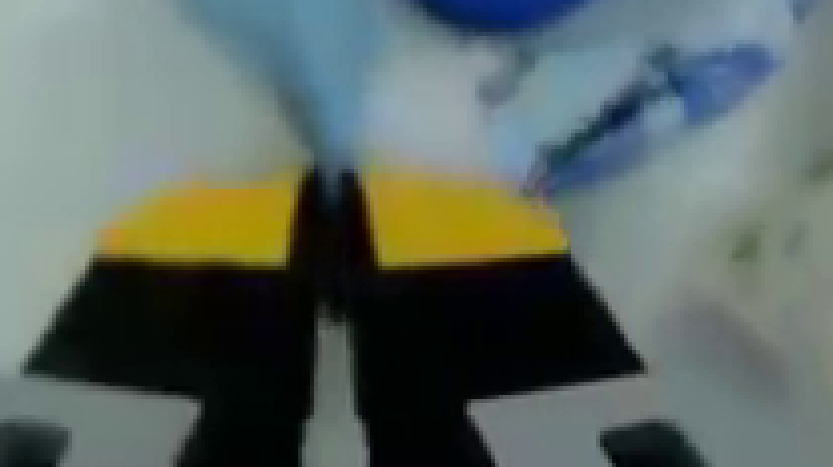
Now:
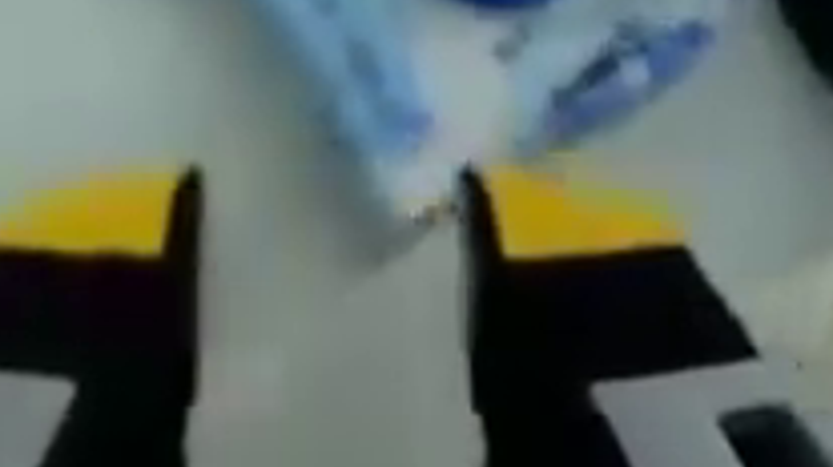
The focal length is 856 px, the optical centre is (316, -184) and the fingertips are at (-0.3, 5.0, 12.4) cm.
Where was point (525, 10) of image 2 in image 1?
[527, 33]
